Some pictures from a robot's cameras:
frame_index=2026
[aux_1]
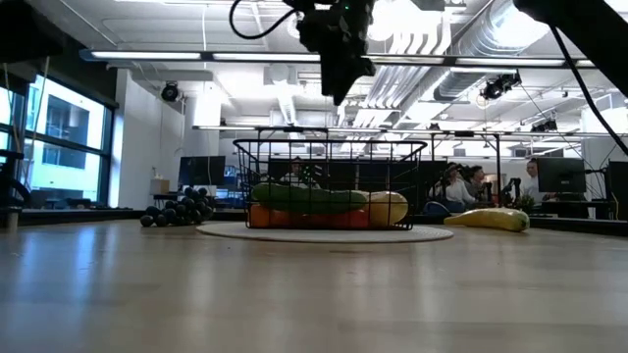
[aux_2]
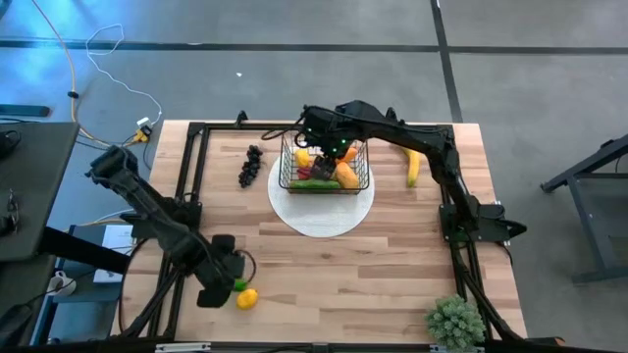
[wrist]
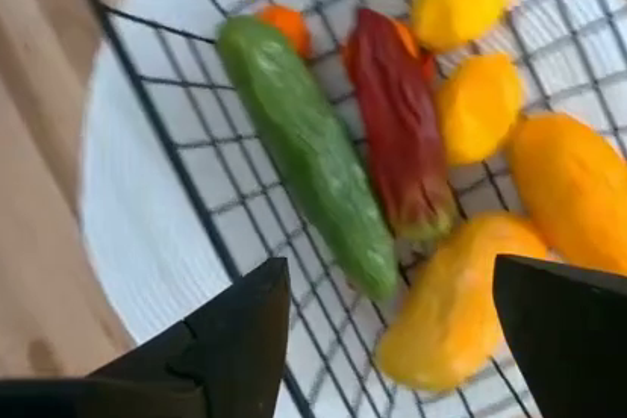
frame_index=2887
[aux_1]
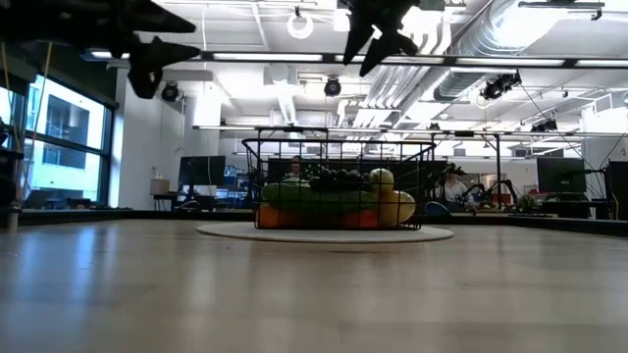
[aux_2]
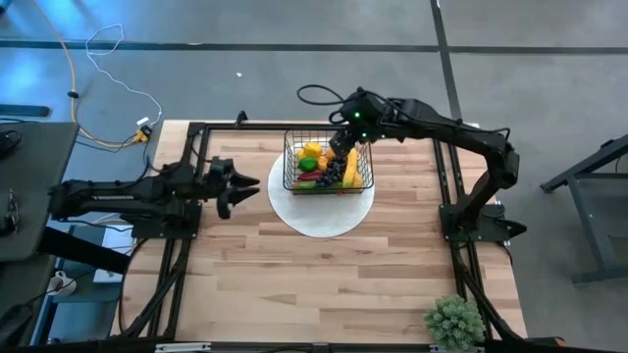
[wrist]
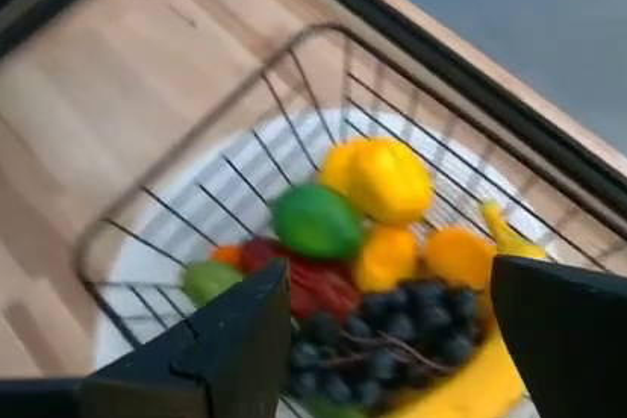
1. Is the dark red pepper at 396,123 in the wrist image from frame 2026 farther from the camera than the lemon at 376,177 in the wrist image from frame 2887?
Nope
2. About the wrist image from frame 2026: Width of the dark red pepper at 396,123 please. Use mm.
37 millimetres
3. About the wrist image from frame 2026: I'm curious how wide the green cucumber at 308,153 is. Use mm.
42 millimetres
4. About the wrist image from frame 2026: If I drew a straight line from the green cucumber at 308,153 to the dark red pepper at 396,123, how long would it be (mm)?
48 millimetres
